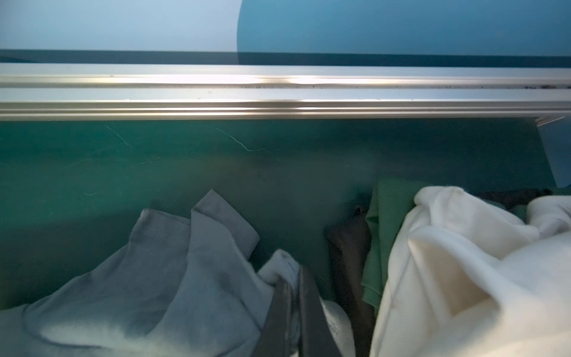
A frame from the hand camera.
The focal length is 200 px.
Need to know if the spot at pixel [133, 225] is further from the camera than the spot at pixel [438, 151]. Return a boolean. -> False
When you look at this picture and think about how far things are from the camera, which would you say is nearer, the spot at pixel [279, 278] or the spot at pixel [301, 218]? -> The spot at pixel [279, 278].
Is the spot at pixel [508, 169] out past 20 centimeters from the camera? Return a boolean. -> True
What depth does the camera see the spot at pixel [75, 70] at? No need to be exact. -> Roughly 16 centimeters.
